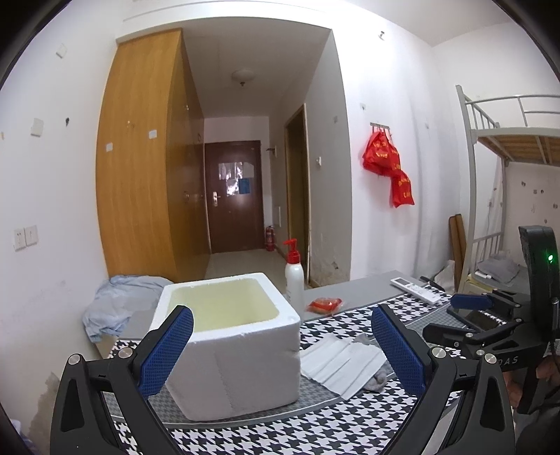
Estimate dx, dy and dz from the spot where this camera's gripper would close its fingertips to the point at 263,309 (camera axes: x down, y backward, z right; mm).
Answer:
(68, -190, -28)

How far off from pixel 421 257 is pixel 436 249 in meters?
0.276

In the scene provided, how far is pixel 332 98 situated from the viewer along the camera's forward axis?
144.6 cm

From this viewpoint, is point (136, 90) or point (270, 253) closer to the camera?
point (136, 90)

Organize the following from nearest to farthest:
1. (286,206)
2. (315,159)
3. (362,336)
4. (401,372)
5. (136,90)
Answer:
(401,372)
(362,336)
(136,90)
(315,159)
(286,206)

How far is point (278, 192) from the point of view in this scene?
3.407m

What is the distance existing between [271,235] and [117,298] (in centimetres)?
307.7

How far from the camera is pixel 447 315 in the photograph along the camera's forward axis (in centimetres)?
41.6

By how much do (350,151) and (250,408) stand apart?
153.9 centimetres

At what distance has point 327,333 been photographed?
44.0cm

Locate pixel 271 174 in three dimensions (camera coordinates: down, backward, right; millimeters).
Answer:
(-1255, -3762, -188)

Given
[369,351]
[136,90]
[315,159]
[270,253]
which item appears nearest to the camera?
[369,351]

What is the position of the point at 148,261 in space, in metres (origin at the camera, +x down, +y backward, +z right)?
(0.129, -1.297, -0.934)

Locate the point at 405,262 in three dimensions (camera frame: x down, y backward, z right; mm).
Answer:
(170, -1717, 1122)

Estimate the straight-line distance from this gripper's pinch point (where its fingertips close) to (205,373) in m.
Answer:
0.157

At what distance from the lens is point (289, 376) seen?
24.3 centimetres

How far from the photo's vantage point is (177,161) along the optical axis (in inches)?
60.15

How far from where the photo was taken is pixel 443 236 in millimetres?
1816

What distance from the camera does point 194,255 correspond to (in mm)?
2136

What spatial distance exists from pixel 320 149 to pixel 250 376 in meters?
1.940

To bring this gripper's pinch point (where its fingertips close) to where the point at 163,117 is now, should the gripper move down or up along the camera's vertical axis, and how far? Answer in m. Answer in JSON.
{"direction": "up", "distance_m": 0.887}

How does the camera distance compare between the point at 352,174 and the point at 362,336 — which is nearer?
the point at 362,336

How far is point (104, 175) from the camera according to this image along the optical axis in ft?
3.521

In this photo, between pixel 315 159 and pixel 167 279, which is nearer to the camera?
pixel 167 279

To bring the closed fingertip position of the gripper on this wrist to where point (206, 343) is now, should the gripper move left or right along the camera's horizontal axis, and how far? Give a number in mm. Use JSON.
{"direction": "left", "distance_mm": 77}

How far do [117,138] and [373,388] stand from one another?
5.867 ft

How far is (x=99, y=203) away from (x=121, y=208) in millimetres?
207
